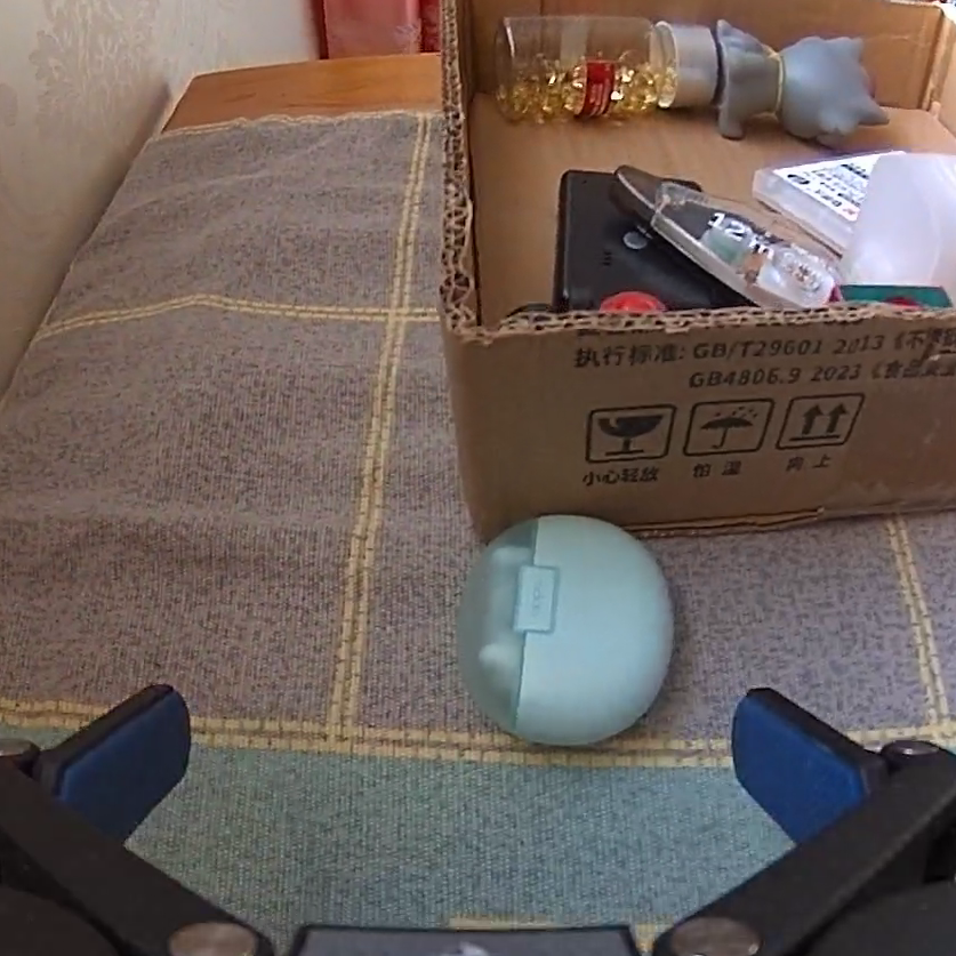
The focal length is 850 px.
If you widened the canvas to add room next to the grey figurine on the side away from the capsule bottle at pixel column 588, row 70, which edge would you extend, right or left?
right
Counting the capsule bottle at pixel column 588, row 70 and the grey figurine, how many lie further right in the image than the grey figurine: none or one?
none
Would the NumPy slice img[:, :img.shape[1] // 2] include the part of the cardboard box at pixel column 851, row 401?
no
